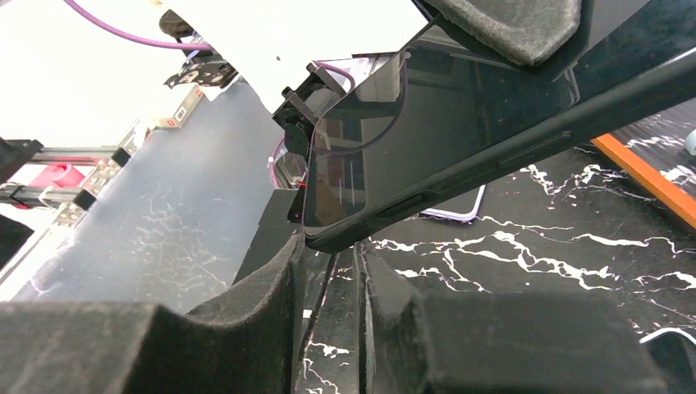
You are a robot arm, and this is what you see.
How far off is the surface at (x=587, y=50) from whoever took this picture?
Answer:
8.3 centimeters
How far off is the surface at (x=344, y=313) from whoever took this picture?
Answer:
38.5 centimeters
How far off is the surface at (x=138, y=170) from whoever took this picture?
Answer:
67.7 centimeters
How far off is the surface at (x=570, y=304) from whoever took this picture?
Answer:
3.4 centimeters
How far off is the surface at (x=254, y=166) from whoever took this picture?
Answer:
58.5 centimeters
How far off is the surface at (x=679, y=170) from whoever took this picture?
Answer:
37.5 centimeters
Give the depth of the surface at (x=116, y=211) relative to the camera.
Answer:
61.6 centimeters
